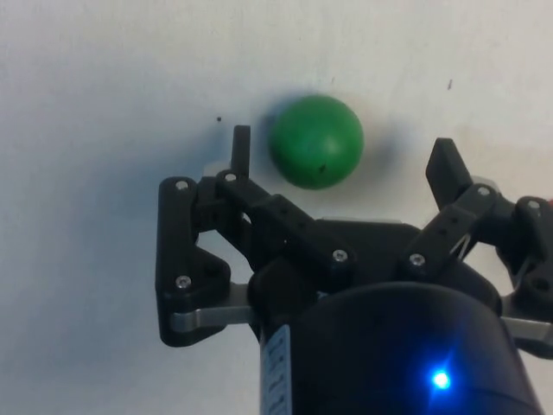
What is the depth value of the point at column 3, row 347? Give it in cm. 35 centimetres
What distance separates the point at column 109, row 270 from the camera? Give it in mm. 313 millimetres
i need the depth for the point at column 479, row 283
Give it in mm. 136 millimetres
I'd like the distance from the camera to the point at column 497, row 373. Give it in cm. 11 centimetres
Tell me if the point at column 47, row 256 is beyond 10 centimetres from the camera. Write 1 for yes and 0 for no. 1
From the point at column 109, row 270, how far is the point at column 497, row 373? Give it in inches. 10 inches
